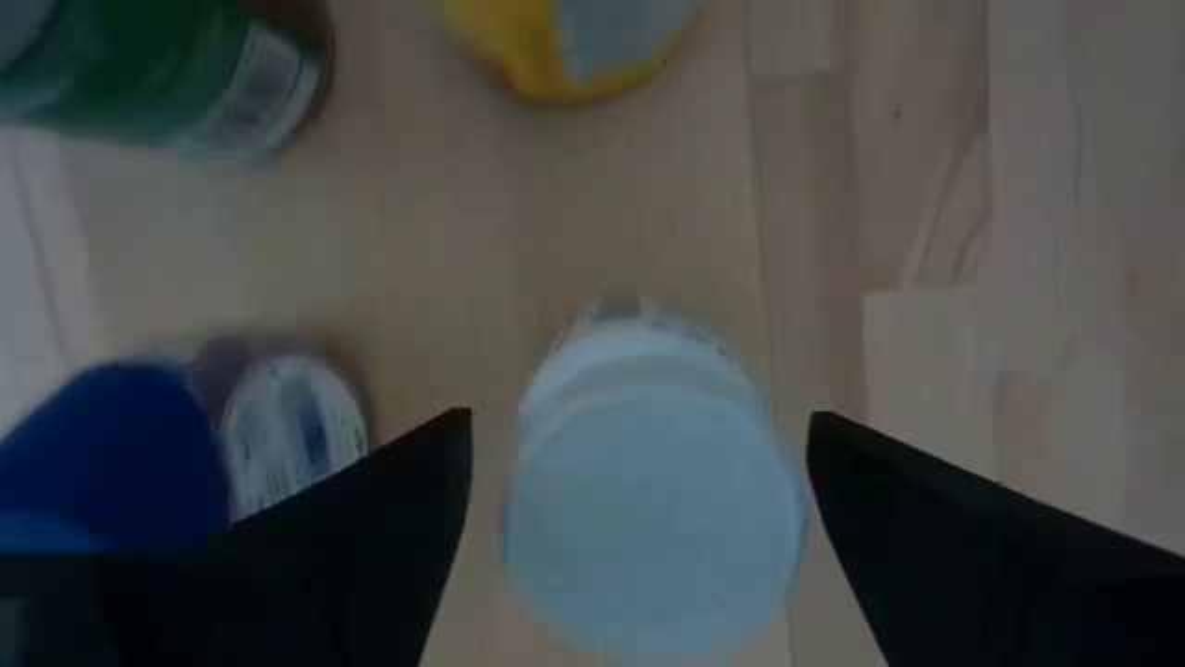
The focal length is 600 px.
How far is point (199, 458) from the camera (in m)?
0.107
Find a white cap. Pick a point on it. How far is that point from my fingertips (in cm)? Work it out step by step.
Where the fingertips would meet: pixel (652, 444), depth ≈ 11.0 cm
White cap: pixel (656, 517), depth ≈ 8.4 cm
Forward = object depth − fingertip depth = 8.4 − 11.0 = -2.6 cm
Right of the fingertips ≈ -0.2 cm
Down from the fingertips ≈ 0.6 cm
Distance = √(forward² + right² + down²) = √((-2.6)² + (-0.2)² + 0.6²) = 2.7 cm
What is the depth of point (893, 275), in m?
0.211
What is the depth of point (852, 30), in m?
0.198
